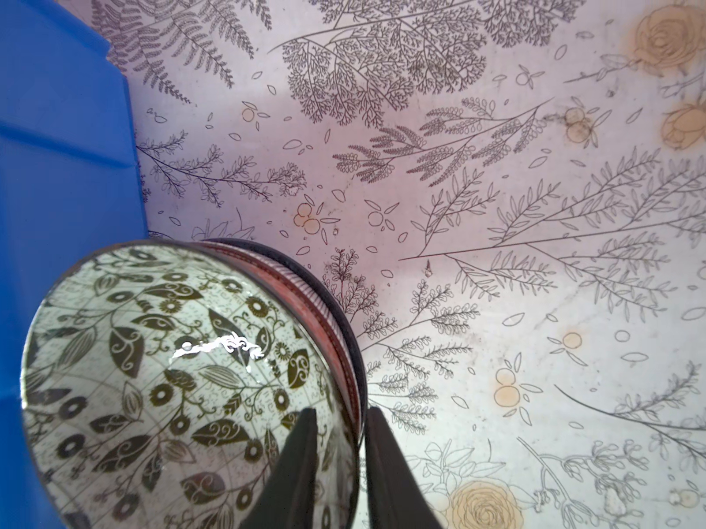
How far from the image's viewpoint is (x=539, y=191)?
0.16 metres

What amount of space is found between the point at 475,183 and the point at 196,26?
0.18 metres

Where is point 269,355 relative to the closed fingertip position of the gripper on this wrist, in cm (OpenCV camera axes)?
(-3.3, -1.0, 3.9)

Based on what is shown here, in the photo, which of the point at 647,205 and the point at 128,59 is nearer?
the point at 647,205

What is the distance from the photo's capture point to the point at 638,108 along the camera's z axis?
0.484 ft

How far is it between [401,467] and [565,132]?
164mm

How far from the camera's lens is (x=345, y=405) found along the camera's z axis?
87 millimetres

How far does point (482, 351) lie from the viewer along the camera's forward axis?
0.17 m

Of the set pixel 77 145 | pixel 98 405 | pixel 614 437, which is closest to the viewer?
pixel 98 405

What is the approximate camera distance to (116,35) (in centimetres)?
17.9

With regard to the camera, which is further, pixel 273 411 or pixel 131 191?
pixel 131 191

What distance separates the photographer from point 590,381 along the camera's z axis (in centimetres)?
16.0

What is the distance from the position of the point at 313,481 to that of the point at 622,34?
8.76 inches

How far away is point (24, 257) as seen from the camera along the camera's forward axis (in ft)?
0.34

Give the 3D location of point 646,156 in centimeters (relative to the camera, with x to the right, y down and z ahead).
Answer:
(14.1, -4.9, 14.9)

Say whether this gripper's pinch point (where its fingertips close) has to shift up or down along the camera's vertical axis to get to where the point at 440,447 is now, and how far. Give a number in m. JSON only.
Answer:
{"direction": "down", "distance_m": 0.048}

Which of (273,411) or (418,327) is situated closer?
(273,411)

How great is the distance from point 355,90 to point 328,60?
23mm

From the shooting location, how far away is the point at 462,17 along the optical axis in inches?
6.06

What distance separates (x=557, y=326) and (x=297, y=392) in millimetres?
136

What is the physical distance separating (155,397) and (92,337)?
0.04 metres

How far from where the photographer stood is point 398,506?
60 millimetres

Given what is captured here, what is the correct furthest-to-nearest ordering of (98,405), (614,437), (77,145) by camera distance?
(614,437), (77,145), (98,405)

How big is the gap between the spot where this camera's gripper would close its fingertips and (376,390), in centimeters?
8.4

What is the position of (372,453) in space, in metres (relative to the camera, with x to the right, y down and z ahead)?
(0.005, 0.045, 0.076)

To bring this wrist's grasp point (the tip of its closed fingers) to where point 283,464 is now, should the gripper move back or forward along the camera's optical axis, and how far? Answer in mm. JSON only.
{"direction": "back", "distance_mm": 25}

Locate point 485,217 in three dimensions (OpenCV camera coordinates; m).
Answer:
(0.069, -0.023, 0.160)
